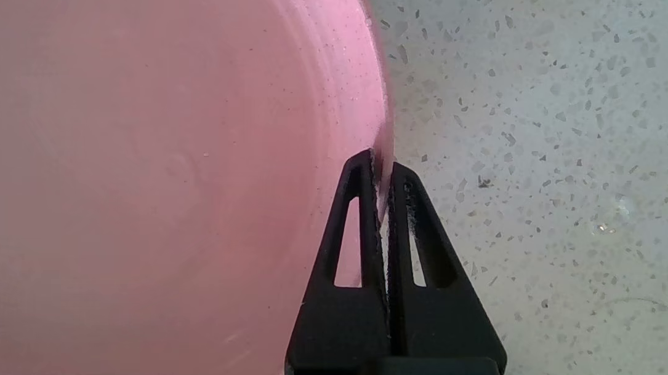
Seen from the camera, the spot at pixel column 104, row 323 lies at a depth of sixteen centimetres.
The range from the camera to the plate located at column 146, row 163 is fifteen centimetres.
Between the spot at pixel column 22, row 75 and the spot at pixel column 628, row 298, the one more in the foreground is the spot at pixel column 22, row 75.
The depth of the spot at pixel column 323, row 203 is sixteen centimetres.
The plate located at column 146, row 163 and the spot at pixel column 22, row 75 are five centimetres apart.
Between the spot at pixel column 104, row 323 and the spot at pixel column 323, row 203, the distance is ten centimetres.
